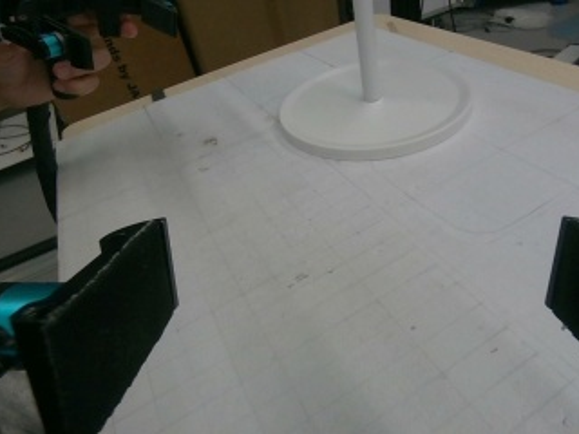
Where along the depth axis is the point at (288, 301), counting from the camera?
=> It's roughly 26.2 centimeters from the lens.
Of the point at (469, 335) and the point at (322, 154), which one is farther from the camera?
=> My answer is the point at (322, 154).
Work out how far the point at (152, 353) is from the camera's viewpoint.
=> Maybe 25.4 centimeters.
Check whether the distance from the camera to the point at (319, 198) exceeds 20 centimeters. True or false?
=> true
Please report the distance between the lens and the point at (216, 111).
=> Approximately 51.1 centimeters.
